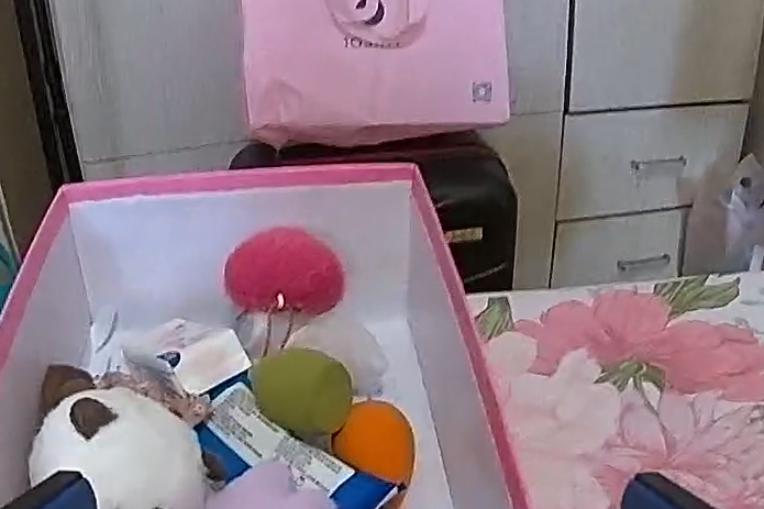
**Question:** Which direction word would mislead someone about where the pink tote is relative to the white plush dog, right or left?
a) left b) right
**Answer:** a)

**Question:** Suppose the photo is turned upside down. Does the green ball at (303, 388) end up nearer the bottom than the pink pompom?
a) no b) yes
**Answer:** a)

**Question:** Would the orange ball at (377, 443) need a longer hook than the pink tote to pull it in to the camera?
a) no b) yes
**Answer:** a)

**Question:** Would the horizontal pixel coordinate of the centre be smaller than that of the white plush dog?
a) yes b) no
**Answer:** b)

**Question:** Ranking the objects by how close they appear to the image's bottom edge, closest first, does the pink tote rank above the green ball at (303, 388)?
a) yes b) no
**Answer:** b)

